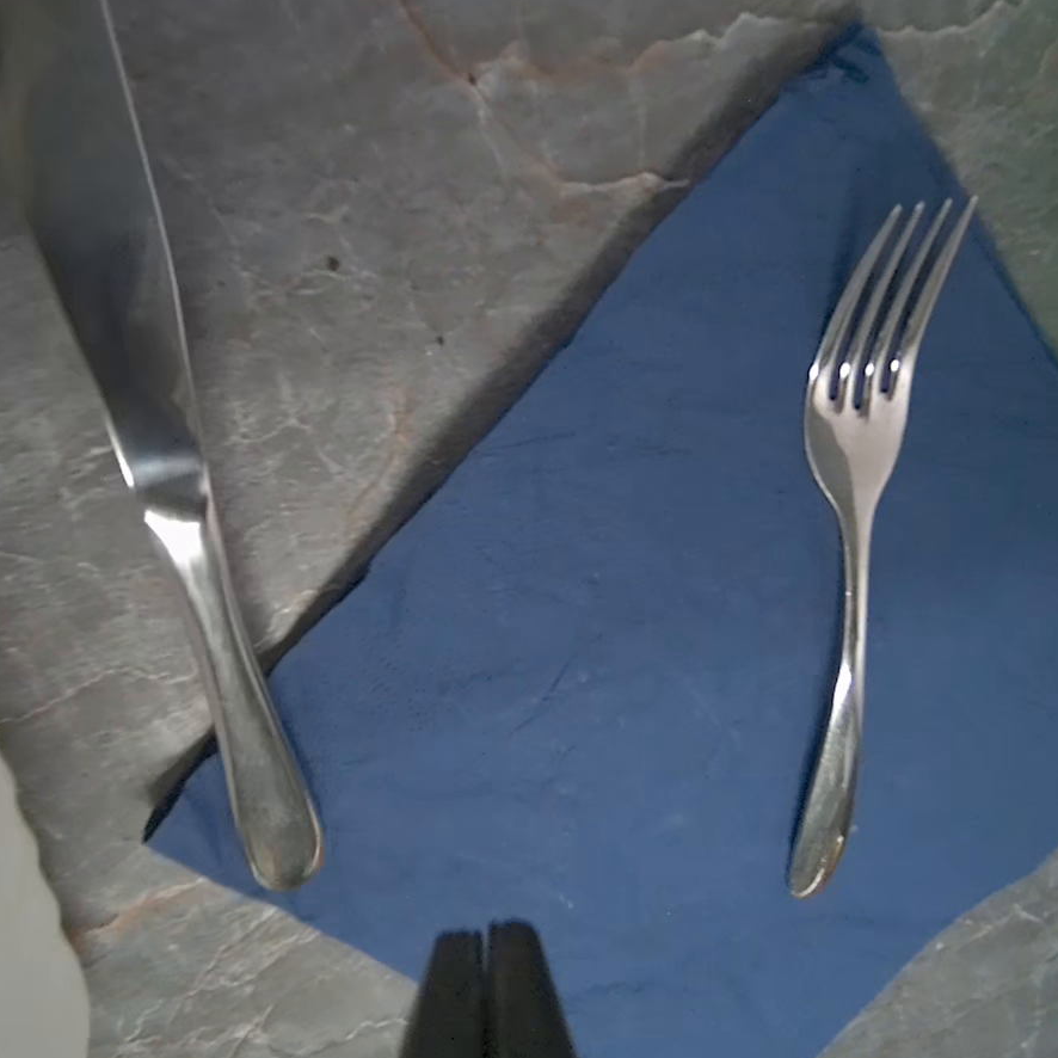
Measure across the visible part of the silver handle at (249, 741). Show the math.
Physical span ≈ 8.6 cm
Opposite edges: (171, 508), (298, 885)
Span in the image = √((298 − 171)² + (885 − 508)²) = 398 px
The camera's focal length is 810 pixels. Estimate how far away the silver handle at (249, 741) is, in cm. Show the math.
Depth = focal length × physical span ÷ span in the image = 810 × 8.6 ÷ 398 = 17.5 cm
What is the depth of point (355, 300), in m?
0.142
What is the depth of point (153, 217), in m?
0.132
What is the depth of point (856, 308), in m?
0.158
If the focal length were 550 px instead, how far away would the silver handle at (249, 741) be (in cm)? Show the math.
Depth = focal length × physical span ÷ span in the image = 550 × 8.6 ÷ 398 = 11.9 cm
